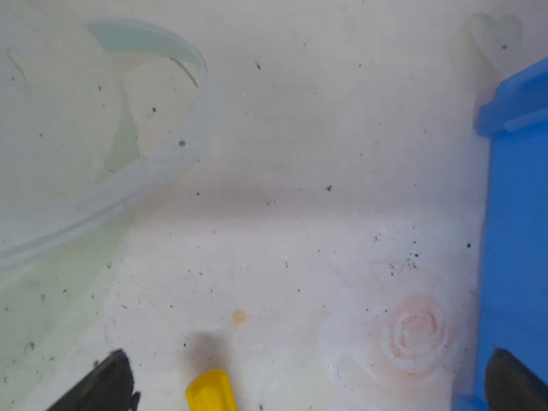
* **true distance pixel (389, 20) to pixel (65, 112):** 16.4 centimetres
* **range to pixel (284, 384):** 17.4 centimetres
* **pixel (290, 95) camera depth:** 17.7 centimetres
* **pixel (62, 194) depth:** 17.0 centimetres
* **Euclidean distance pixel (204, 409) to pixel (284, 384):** 3.7 centimetres
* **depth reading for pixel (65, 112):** 17.0 centimetres
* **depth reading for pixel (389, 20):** 18.1 centimetres
